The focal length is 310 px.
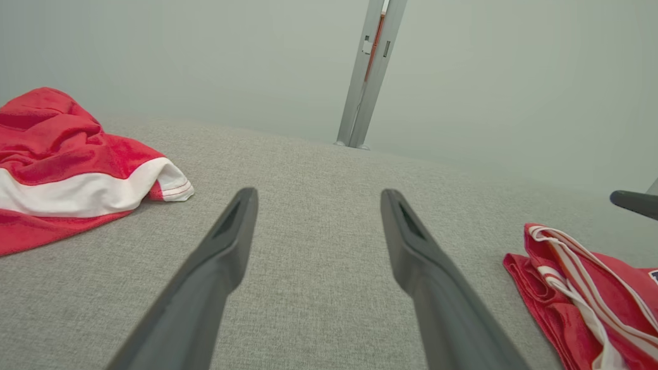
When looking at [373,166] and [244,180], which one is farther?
[373,166]

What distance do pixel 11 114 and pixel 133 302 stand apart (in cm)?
24.3

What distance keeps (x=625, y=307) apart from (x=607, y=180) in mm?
966

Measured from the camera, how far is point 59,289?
18.7cm

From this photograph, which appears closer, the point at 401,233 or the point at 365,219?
the point at 401,233

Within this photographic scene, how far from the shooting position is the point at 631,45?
0.74m

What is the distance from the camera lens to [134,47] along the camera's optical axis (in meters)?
0.65

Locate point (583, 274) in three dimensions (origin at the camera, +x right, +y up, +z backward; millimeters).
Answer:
(198, -70, -247)

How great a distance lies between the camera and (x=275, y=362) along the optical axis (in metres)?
0.18

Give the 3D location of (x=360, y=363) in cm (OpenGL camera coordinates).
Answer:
(2.0, -11.2, -19.4)

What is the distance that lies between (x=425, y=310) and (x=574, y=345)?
0.23 meters

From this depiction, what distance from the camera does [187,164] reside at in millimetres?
333

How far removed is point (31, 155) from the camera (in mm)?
251

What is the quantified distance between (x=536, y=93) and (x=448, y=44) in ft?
0.90

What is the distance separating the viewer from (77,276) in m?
0.20

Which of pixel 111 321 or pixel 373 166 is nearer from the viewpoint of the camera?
pixel 111 321

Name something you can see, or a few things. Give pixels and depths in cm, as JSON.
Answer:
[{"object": "crumpled garment", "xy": [31, 167], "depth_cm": 22.6}, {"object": "folded garment", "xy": [619, 319], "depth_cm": 22.4}]

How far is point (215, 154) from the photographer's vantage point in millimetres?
363
